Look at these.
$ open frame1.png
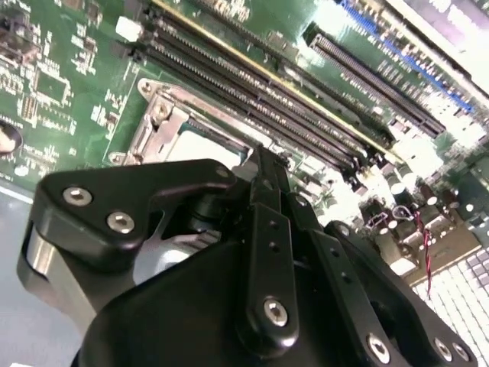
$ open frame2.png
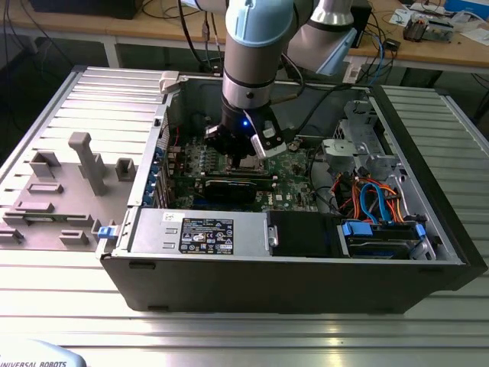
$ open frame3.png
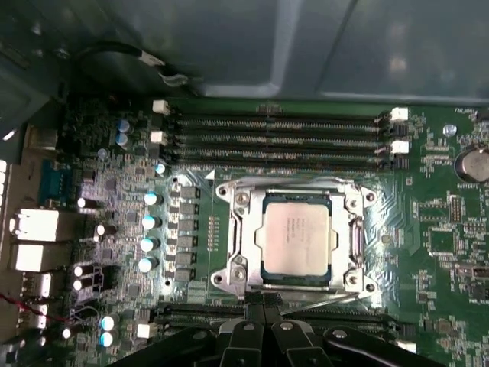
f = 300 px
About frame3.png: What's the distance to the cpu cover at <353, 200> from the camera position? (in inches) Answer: 7.4in
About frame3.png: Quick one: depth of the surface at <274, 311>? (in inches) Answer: 5.4in
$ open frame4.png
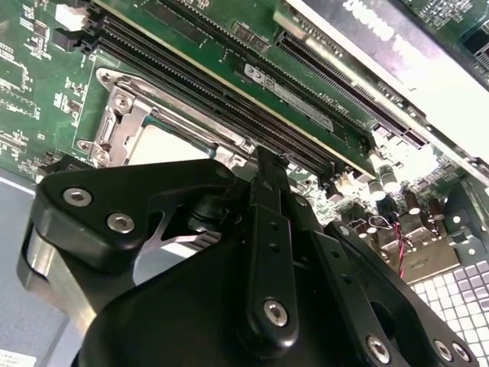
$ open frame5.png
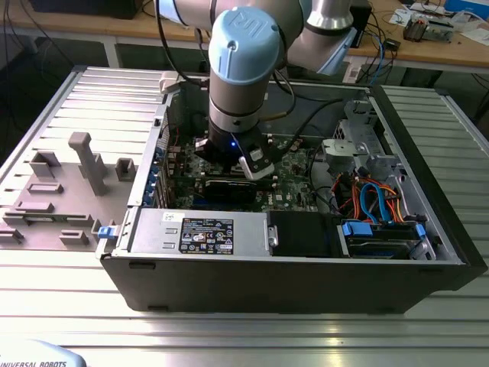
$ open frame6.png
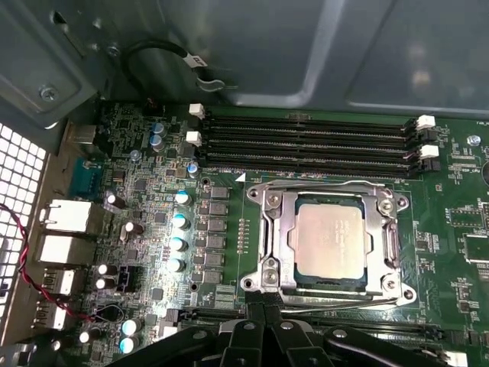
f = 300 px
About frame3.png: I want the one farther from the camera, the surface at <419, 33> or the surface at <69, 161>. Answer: the surface at <69, 161>
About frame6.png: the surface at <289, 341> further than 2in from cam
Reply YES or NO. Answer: YES
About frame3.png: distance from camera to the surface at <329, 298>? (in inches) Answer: 7.2in
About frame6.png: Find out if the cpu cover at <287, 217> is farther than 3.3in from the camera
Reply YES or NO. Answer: YES
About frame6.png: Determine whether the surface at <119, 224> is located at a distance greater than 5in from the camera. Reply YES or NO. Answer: YES
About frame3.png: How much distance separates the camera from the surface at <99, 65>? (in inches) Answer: 6.5in
